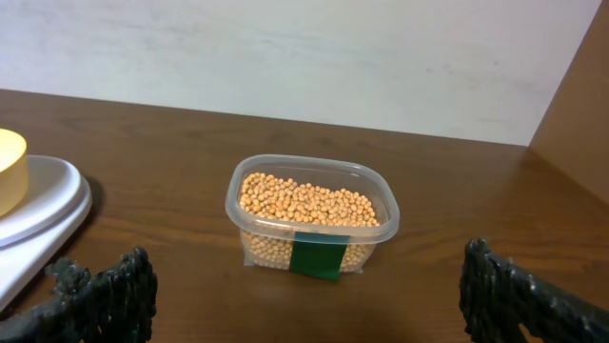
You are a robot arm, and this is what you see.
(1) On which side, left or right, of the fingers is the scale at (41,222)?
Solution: left
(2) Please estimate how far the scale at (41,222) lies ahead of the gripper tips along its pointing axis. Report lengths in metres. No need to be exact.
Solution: ~0.15 metres
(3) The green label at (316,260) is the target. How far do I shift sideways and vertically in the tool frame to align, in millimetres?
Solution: 12 millimetres right, 117 millimetres down
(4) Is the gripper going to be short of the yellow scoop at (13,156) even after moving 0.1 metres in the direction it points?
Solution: yep
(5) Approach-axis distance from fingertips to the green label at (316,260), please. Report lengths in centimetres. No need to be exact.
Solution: ~15 centimetres
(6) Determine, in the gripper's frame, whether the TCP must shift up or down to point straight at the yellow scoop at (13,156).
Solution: down
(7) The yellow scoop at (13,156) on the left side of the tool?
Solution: yep
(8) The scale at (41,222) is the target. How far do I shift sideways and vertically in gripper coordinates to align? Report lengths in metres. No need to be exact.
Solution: 0.23 metres left, 0.08 metres down
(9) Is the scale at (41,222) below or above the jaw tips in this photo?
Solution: above
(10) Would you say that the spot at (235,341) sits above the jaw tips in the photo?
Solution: nope
